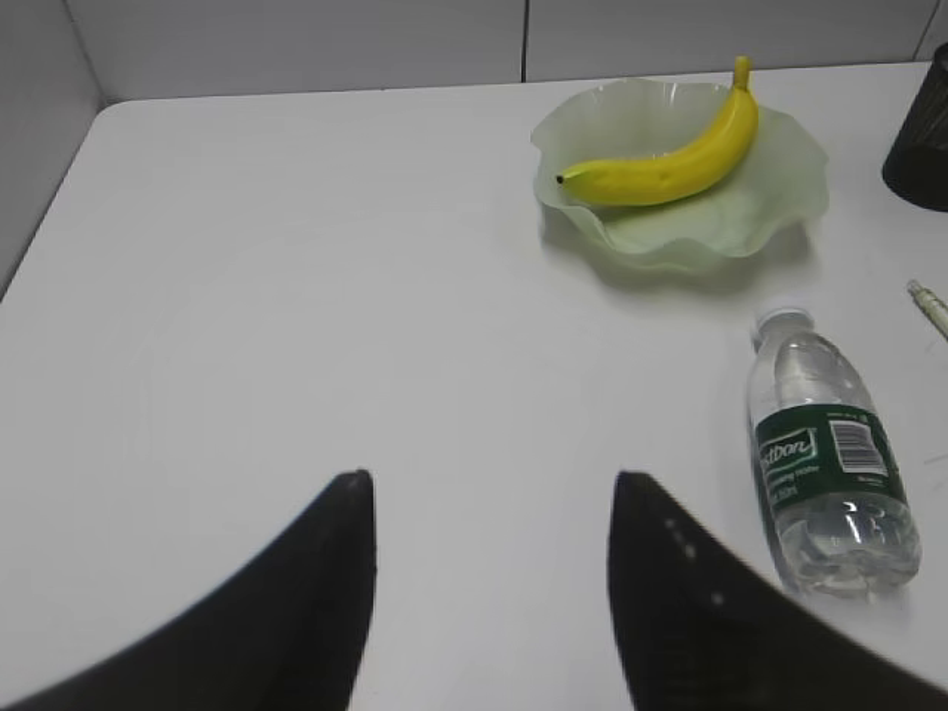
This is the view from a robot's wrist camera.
How must the bottle located at <848, 533> translate in the camera frame (left/right, up/down, forward/back) to arrive where the banana located at <673, 177> is? Measure in centimeters. Count left and down and forward as positive. Format: JSON Answer: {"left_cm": 1.7, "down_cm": -20.5, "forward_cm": 21.9}
Looking at the gripper camera image, is the bottle wider than 2.9 centimeters? Format: JSON Answer: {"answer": true}
